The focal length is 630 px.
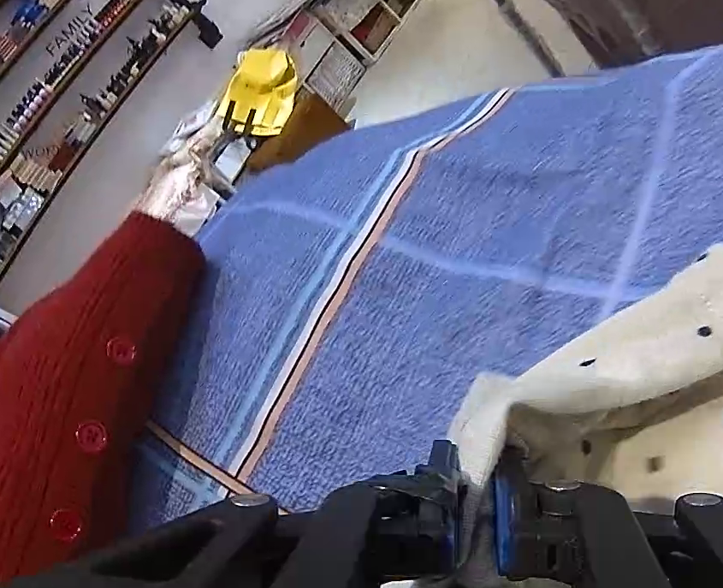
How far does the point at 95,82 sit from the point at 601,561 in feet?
8.58

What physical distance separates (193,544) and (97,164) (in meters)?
2.51

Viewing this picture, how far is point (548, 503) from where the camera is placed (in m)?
0.09

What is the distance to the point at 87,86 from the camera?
2.26 meters

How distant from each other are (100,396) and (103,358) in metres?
0.02

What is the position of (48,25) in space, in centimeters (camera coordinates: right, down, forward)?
(-127.7, -103.4, 215.7)

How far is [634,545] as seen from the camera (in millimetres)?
70

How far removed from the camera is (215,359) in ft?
1.21

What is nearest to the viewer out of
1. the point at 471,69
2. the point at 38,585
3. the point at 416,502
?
the point at 38,585

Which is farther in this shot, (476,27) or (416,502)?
(476,27)

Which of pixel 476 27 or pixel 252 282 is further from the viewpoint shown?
pixel 476 27

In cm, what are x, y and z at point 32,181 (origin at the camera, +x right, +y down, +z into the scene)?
(-122.1, -40.0, 210.5)

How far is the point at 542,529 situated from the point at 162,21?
2.77 metres

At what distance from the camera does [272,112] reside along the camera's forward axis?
2.30m

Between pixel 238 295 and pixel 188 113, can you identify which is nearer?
pixel 238 295

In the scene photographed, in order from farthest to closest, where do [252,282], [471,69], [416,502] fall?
[471,69], [252,282], [416,502]

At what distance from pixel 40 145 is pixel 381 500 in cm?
247.1

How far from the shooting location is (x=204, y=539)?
8.1cm

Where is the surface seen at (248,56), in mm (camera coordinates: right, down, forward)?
(-453, -894, 2305)

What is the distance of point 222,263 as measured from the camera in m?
0.40

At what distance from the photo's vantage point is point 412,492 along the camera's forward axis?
10.0 cm

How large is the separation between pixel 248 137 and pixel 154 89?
1.663ft

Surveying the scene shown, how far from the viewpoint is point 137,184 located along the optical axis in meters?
2.41
